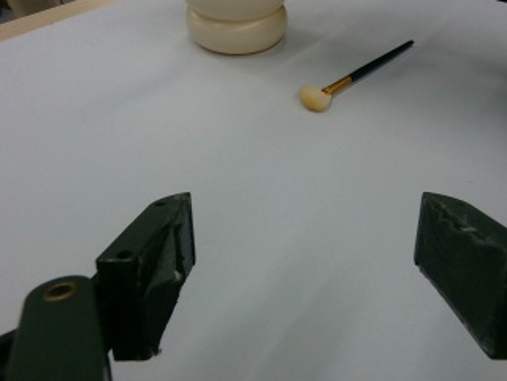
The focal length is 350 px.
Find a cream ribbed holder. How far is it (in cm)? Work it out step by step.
Position in the image: (235, 27)
Endpoints: (187, 26), (285, 26)
Span in the image = 285 − 187 = 98 px
True span ≈ 9.6 cm
Depth = focal length × true span / span in the image = 350 × 9.6 / 98 = 34.3 cm
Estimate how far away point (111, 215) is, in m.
0.212
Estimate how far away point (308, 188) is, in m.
0.232
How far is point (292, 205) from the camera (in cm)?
22.1
